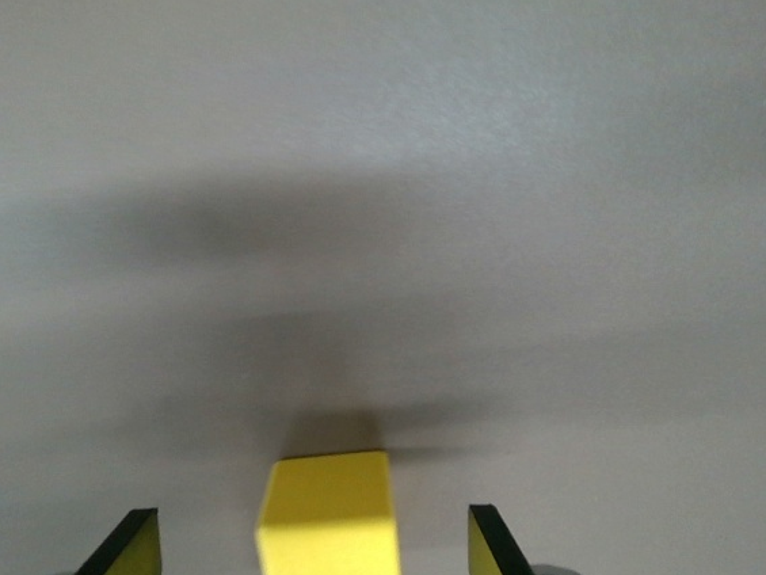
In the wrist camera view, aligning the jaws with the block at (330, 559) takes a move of 0.4 centimeters to the right and 2.4 centimeters down.
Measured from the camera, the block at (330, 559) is 18.3 centimeters away.
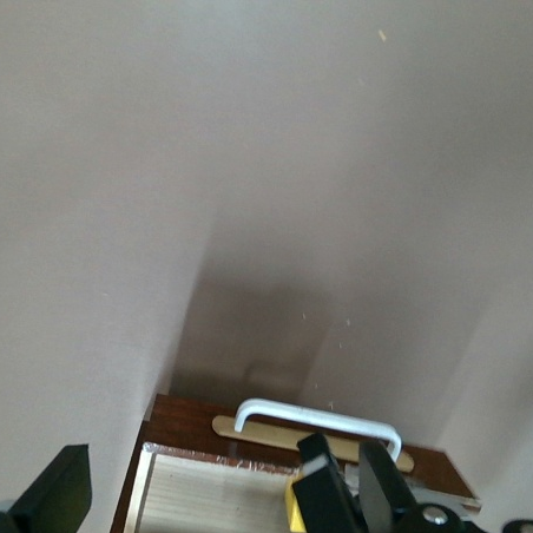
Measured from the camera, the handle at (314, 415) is 43.7 centimeters away.
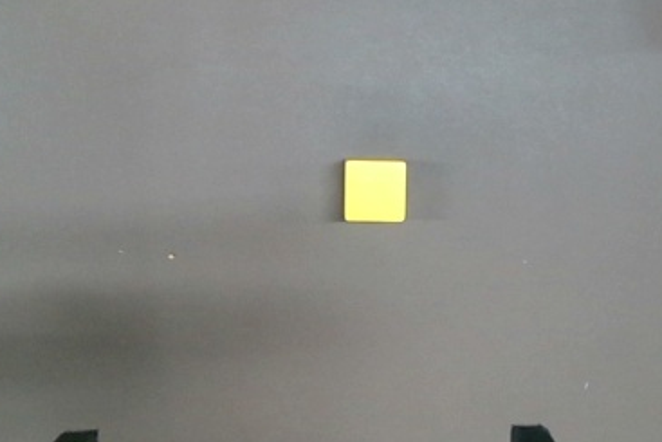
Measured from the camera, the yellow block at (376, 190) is 56.5 centimeters away.
